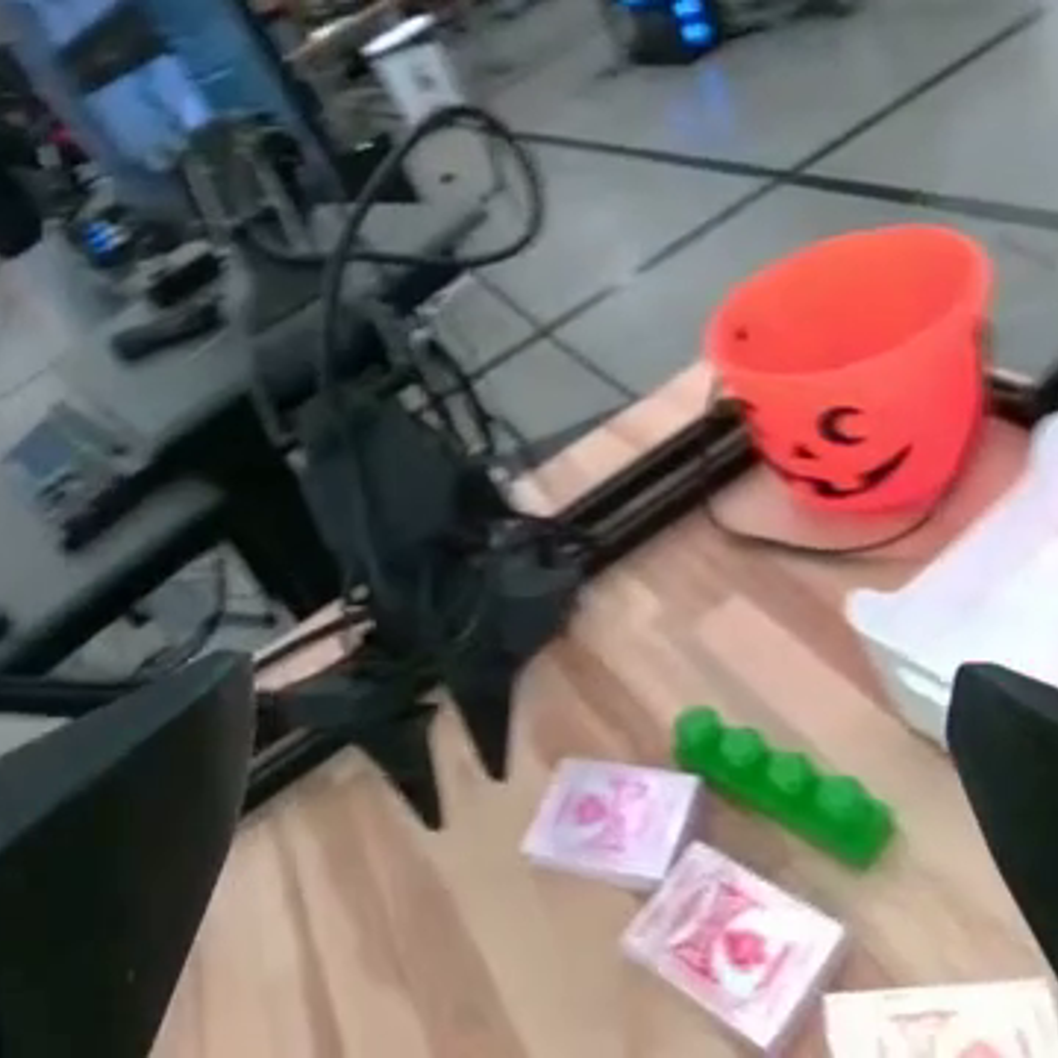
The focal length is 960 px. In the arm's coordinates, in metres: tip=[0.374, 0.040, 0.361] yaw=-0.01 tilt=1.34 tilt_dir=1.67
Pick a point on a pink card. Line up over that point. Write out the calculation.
Pink card: pixel (736, 941)
Spot straight below the gripper: below the image
Offset right in the image ≈ -0.065 m
Offset up in the image ≈ 0.182 m
Image right, in the arm's axes = (cos(yaw), sin(yaw)) = (cos(-0.01), sin(-0.01)) = (1.000, -0.010)
Image up, in the arm's axes = (-sin(yaw), cos(yaw)) = (0.010, 1.000)
Move = offset right × image right + offset up × image up = -0.065 × (1.000, -0.010) + 0.182 × (0.010, 1.000) = (-0.063, 0.183) m
New position = tip + move = (0.374, 0.040) + (-0.063, 0.183) = (0.311, 0.223) m
Distance to move = √((-0.063)² + 0.183²) = 0.194 m
Lined up to begin with (within 0.02 m)? 0.194 ≥ 0.02, so no
